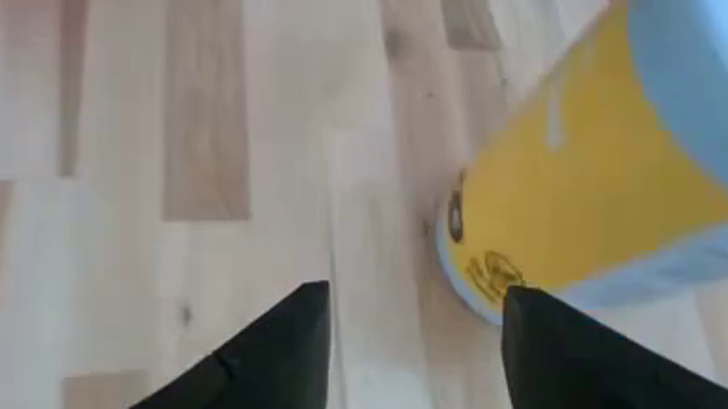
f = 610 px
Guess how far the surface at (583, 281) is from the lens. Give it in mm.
244mm.

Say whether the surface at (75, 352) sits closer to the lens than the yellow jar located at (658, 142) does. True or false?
False.

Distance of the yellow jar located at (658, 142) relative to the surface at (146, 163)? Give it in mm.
252mm.

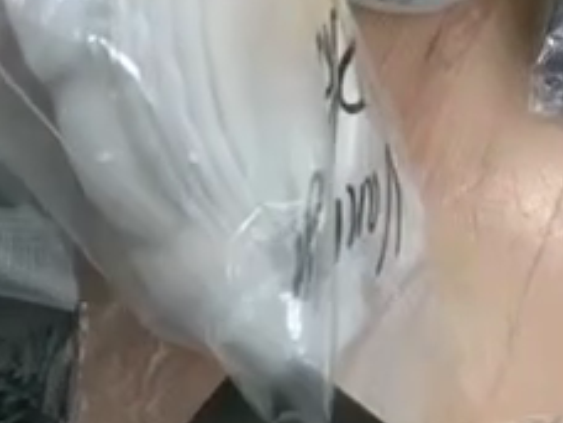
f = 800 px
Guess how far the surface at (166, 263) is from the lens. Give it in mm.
91mm.

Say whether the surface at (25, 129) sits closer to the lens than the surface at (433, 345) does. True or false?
True.

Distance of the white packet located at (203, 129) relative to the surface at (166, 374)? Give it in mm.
49mm.

